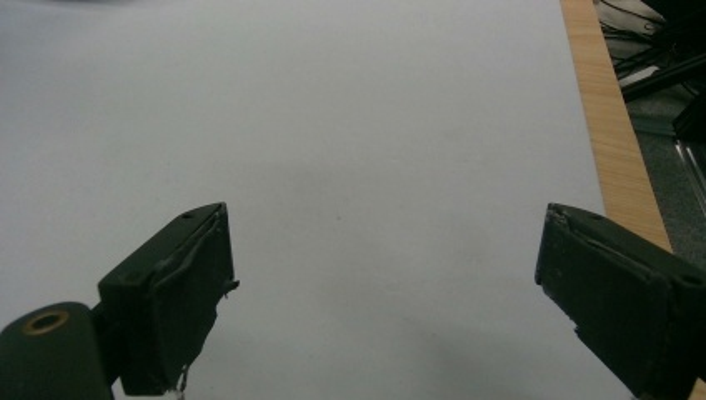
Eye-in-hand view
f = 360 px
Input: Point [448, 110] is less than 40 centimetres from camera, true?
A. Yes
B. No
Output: A
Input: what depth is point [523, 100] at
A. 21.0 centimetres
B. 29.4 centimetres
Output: A
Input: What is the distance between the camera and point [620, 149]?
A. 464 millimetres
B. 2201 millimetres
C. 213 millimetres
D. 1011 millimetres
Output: C
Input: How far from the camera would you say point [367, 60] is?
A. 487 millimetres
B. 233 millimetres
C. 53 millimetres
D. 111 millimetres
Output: B
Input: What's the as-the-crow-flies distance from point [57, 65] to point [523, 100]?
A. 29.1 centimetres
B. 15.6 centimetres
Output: A
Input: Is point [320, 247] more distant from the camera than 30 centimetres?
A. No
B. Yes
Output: A
